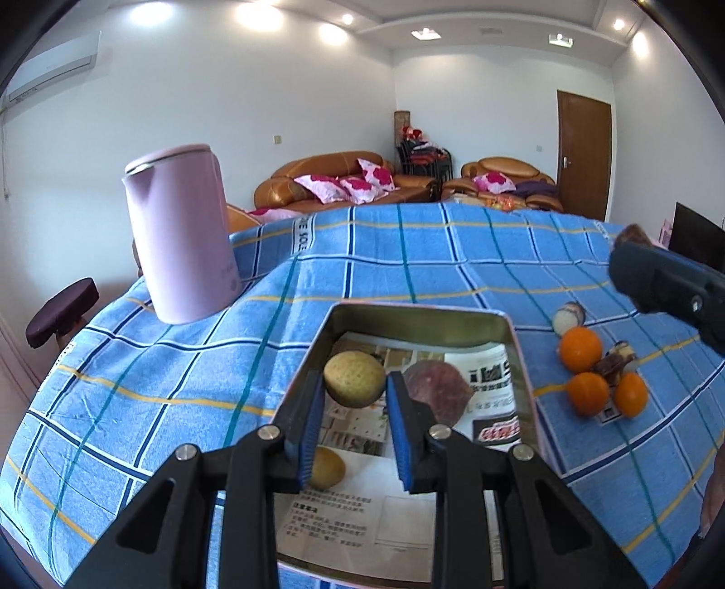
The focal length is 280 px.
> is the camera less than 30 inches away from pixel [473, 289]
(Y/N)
Y
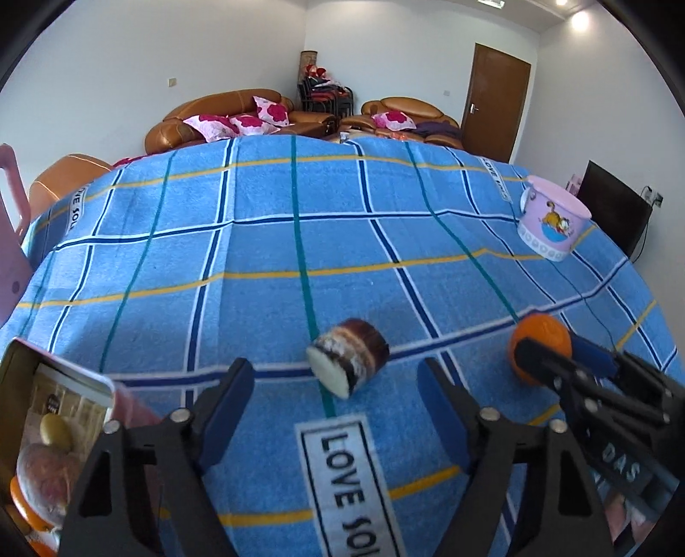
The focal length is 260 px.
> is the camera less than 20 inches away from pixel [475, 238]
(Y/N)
Y
